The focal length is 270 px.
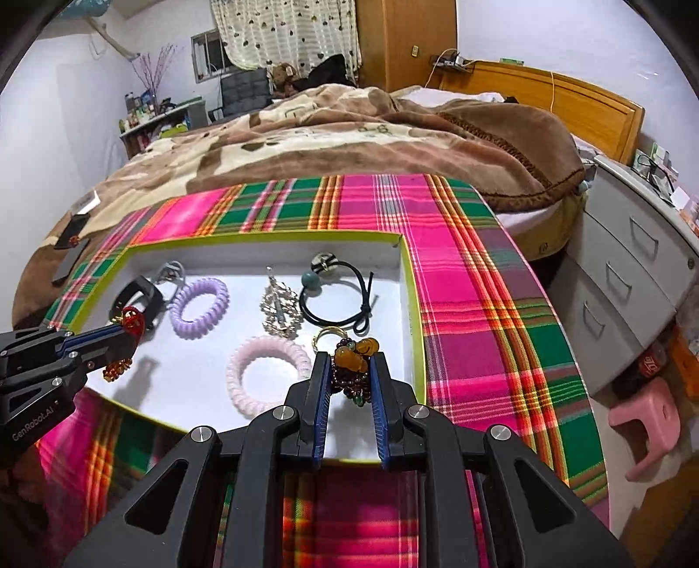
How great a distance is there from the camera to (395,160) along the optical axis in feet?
1.745

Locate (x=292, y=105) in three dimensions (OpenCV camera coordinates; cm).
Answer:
(-26.7, -91.3, 105.4)

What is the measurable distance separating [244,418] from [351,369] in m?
0.074

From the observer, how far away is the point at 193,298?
0.646ft

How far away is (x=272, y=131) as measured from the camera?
0.839 m

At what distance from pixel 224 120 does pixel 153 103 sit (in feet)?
2.908

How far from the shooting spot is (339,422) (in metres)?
0.130

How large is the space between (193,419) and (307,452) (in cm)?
11.0

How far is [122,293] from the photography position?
187 millimetres

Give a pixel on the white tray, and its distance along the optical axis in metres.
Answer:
[410,306], 0.153 metres

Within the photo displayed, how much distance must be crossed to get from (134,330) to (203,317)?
5.4cm

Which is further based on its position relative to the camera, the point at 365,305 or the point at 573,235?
the point at 573,235

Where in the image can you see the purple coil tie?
[199,308]

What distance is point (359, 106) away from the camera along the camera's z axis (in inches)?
37.98

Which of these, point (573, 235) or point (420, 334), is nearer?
point (420, 334)

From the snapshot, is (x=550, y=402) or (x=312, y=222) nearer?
(x=550, y=402)

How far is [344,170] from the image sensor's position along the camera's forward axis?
53.7 cm

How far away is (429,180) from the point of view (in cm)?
33.2

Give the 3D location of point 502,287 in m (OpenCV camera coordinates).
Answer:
(0.125, -0.005, 0.192)
